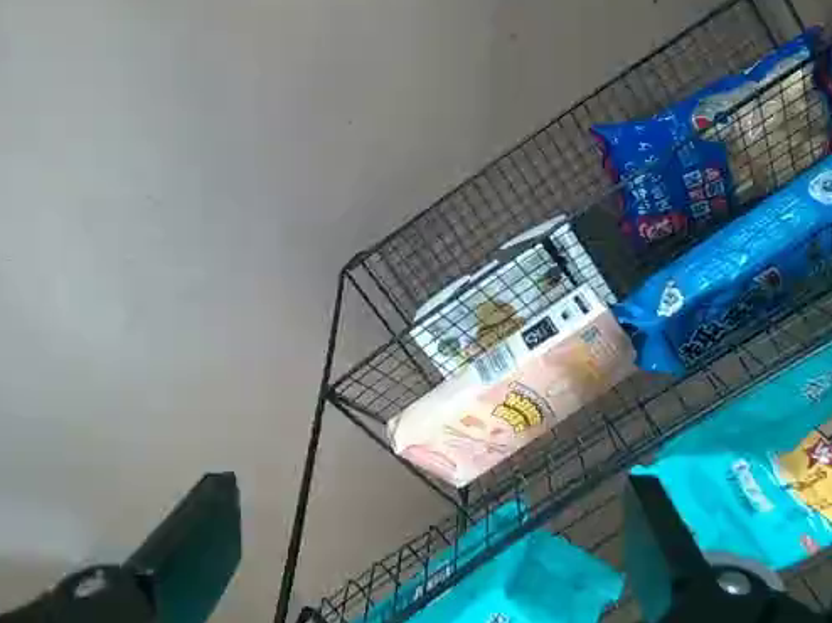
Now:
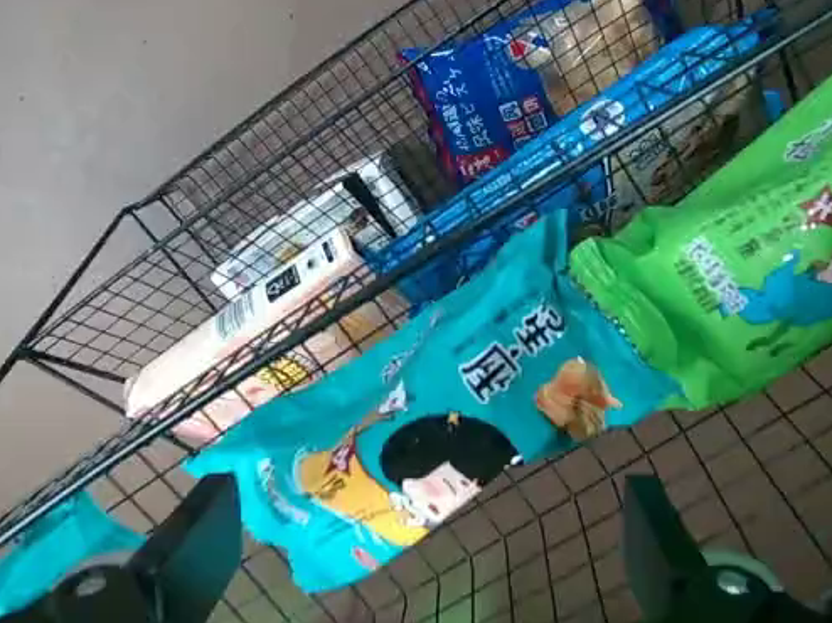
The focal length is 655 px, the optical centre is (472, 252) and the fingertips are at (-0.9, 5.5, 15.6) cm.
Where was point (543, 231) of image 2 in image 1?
out of view
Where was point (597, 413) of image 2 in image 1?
out of view
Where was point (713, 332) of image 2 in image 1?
out of view
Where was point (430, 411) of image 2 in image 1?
out of view
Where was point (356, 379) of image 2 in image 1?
[778, 398]
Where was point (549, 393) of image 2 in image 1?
out of view
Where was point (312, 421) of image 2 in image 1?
[749, 432]
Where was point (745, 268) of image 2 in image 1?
out of view
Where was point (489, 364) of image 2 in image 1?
out of view
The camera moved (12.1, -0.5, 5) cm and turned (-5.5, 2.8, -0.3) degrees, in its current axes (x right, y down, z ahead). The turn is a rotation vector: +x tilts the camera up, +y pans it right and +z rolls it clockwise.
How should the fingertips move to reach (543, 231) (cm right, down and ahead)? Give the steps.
Match in image 1: out of view, so can't triangulate
Estimated depth ~ 14.8 cm
Right of the camera = (x - centre x) * depth / focal length = (543 - 472) * 14.8 / 655 = 1.6 cm
Down from the camera = (y - centre y) * depth / focal length = (231 - 252) * 14.8 / 655 = -0.5 cm
Offset = (right, down, depth) - fingertips = (1.6, -0.5, 14.8) - (-0.9, 5.5, 15.6) = (2.5, -6.0, -0.8) cm
Would the fingertips close on that exact spot? no
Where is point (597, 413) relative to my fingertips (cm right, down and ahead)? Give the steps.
Match in image 1: out of view, so can't triangulate
Estimated depth ~ 14.6 cm
Right of the camera = (x - centre x) * depth / focal length = (597 - 472) * 14.6 / 655 = 2.8 cm
Down from the camera = (y - centre y) * depth / focal length = (413 - 252) * 14.6 / 655 = 3.6 cm
Offset = (right, down, depth) - fingertips = (2.8, 3.6, 14.6) - (-0.9, 5.5, 15.6) = (3.7, -1.9, -1.0) cm
Would the fingertips close on that exact spot? no
